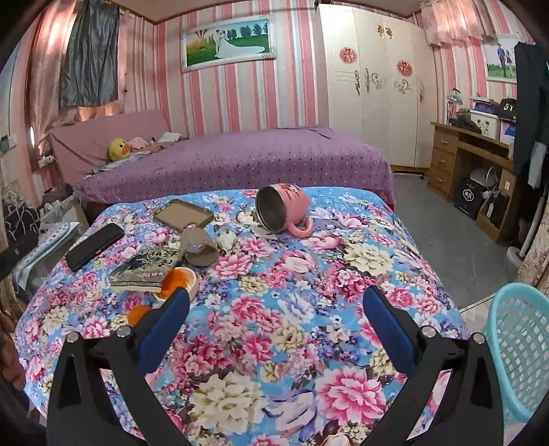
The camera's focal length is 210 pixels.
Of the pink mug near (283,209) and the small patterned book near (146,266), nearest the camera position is the small patterned book.
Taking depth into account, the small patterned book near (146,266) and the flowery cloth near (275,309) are 18.3 centimeters apart.
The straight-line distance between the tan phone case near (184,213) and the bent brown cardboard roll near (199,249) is 16.7 centimeters.
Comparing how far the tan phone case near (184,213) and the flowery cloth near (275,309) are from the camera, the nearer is the flowery cloth.
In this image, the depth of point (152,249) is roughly 28.9 centimeters.
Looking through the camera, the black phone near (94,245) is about 31.5 centimeters away.
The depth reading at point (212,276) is 26.4 centimeters.
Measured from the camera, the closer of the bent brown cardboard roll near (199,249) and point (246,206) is the bent brown cardboard roll near (199,249).
